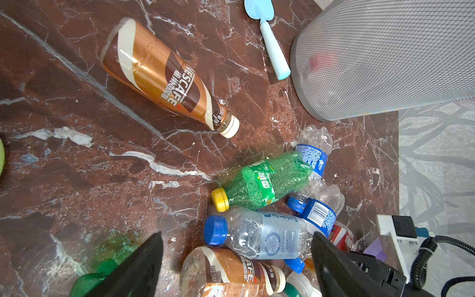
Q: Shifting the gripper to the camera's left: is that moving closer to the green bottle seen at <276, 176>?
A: No.
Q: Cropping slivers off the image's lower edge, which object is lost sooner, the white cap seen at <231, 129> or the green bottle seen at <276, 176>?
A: The green bottle.
